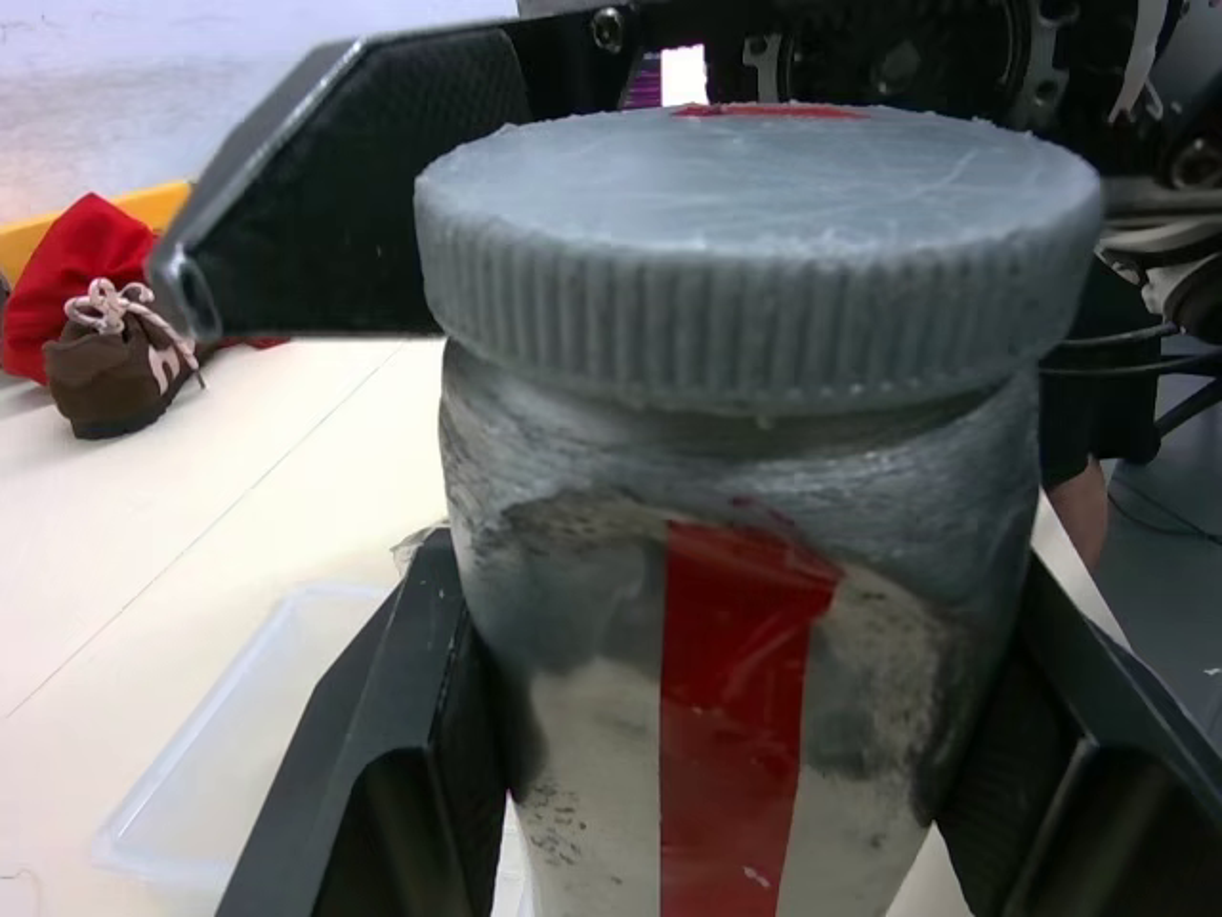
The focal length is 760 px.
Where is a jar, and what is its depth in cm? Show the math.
Pixel: (745, 648)
Opposite edges: (451, 511), (1033, 511)
Size in the image = 1033 - 451 = 582 px
Real size ≈ 4.8 cm
Depth = focal length × real size / size in the image = 760 × 4.8 / 582 = 6.3 cm
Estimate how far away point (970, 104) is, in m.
0.10
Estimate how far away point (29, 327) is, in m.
0.53
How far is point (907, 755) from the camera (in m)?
0.06
